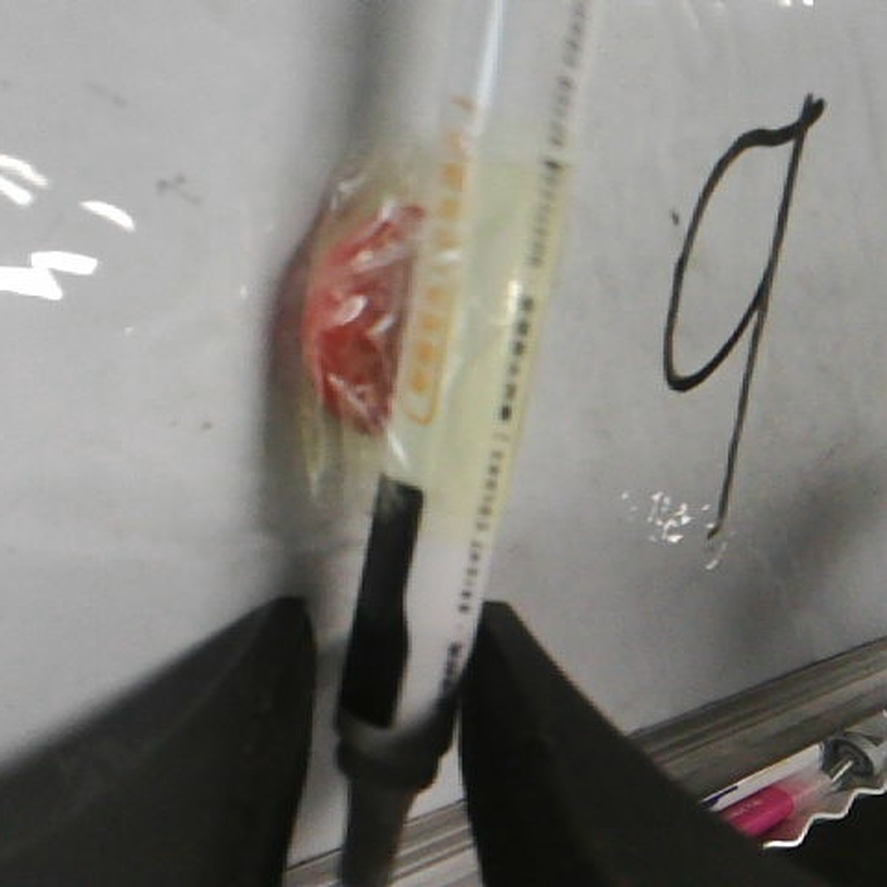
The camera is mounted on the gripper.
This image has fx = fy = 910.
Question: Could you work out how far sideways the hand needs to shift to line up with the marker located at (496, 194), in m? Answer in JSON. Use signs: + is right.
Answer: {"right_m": 0.012}

